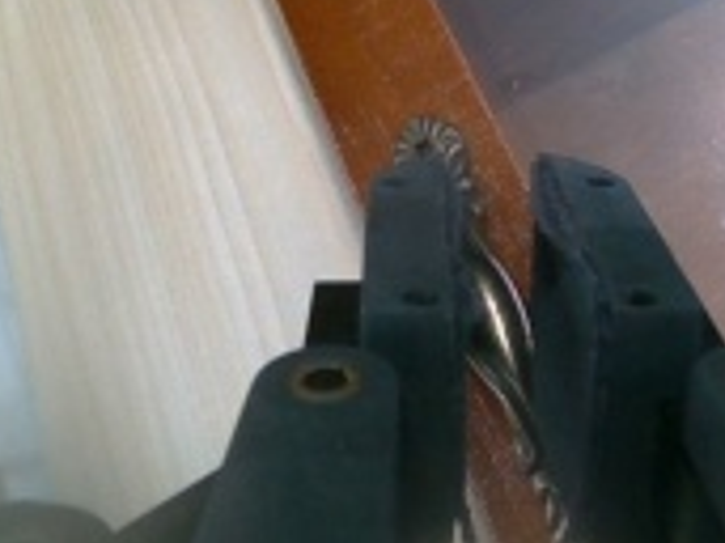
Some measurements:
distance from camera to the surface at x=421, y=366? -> 3.1 inches
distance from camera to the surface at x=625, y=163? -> 6.9 inches
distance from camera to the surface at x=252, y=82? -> 8.6 inches
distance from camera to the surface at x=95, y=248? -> 8.8 inches
